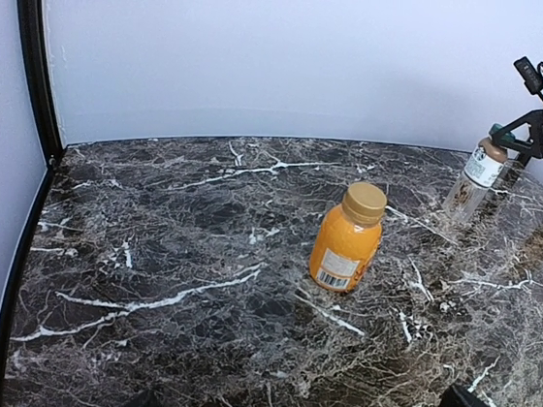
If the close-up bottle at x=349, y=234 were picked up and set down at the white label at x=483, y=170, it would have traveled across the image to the right.
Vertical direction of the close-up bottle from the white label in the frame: down
